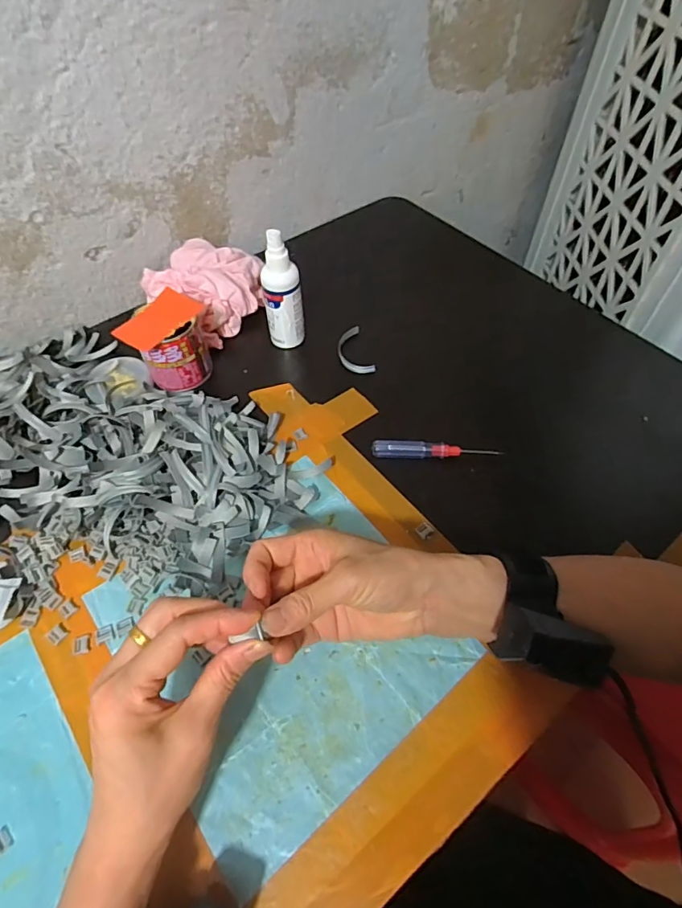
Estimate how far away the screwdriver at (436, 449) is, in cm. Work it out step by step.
Opposite edges: (371, 452), (502, 452)
True size across the line of sight ≈ 12.4 cm
Apparent size = 502 - 371 = 131 px
Focal length ≈ 480 px
Distance from the camera = focal length · true size / apparent size = 480 · 12.4 / 131 = 45.4 cm
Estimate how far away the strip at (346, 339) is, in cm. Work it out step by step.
Opposite edges: (347, 330), (366, 375)
True size across the line of sight ≈ 5.6 cm
Apparent size = √((366 - 347)² + (375 - 330)²) = 49 px
Distance from the camera = focal length · true size / apparent size = 480 · 5.6 / 49 = 54.9 cm
